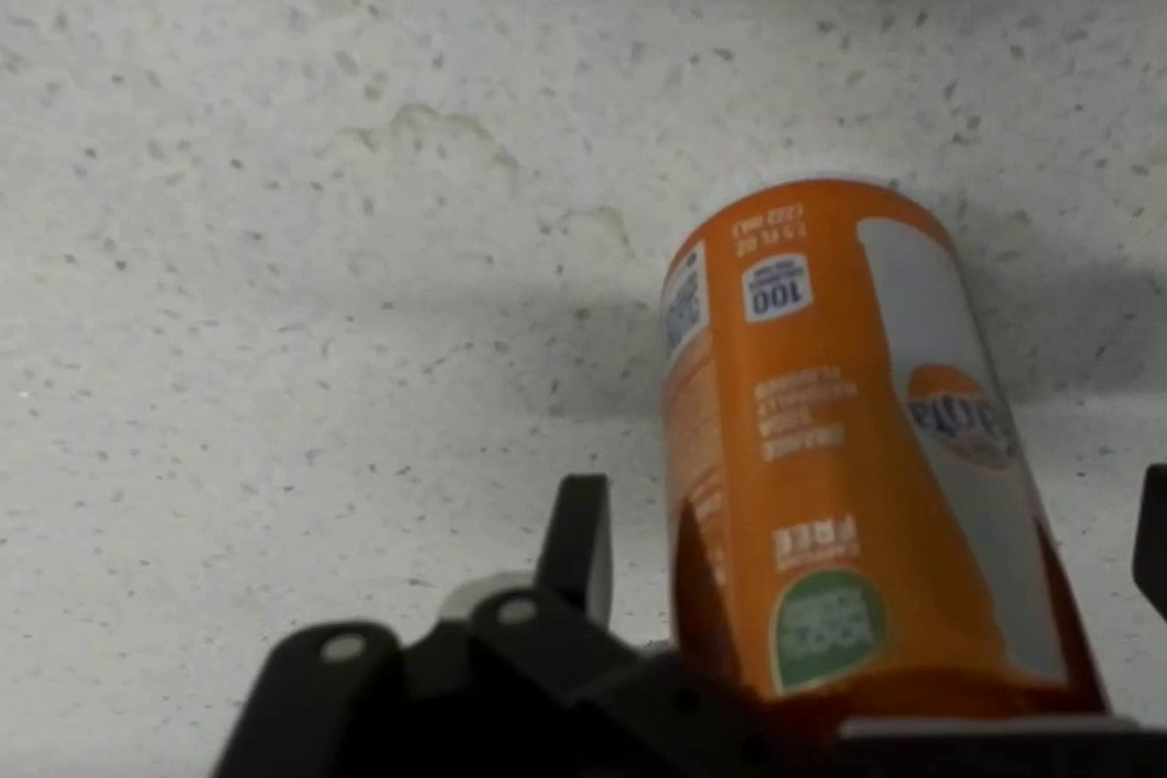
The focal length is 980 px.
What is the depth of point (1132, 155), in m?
0.17
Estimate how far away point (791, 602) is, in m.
0.12
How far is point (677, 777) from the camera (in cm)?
8.2
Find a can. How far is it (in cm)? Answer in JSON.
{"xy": [855, 463], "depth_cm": 13.1}
